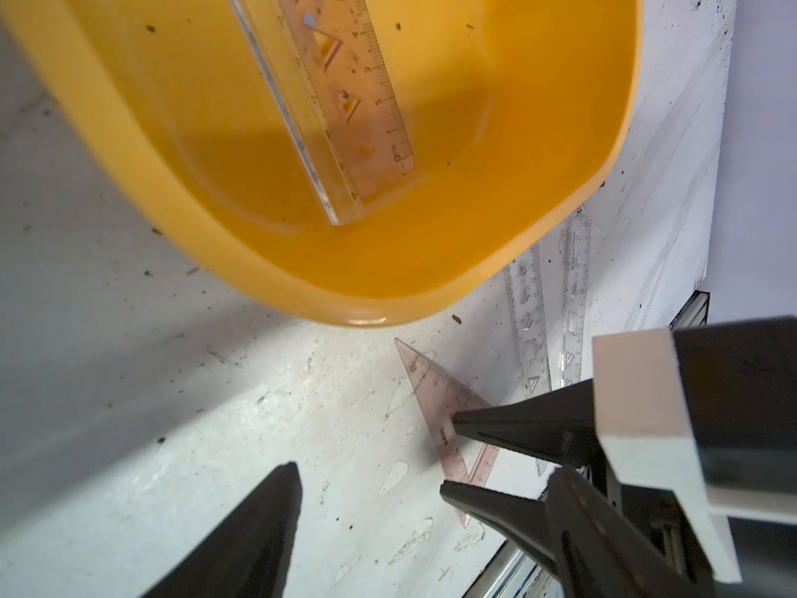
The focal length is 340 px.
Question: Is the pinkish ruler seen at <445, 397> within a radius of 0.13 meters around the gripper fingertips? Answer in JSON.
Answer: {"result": true}

